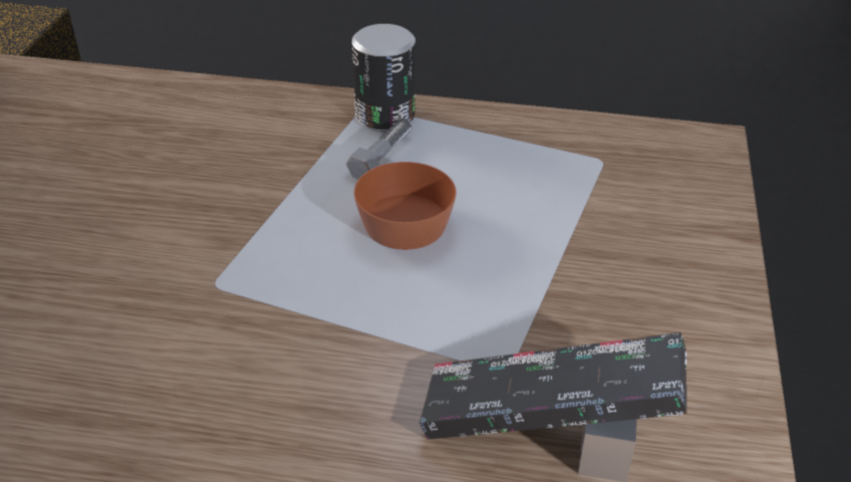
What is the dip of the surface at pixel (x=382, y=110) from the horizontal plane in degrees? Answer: ~90°
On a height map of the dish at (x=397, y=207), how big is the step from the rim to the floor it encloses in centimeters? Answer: ~3.7 cm
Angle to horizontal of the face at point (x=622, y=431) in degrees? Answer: ~0°
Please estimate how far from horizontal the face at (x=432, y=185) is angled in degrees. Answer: ~76°
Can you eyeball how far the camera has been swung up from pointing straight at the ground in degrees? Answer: ~50°
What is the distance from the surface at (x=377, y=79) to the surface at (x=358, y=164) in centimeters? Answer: ~11.2 cm
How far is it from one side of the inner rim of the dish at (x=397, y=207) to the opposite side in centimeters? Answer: ~10.4 cm
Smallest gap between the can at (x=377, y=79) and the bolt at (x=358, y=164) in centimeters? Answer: ~0.4 cm
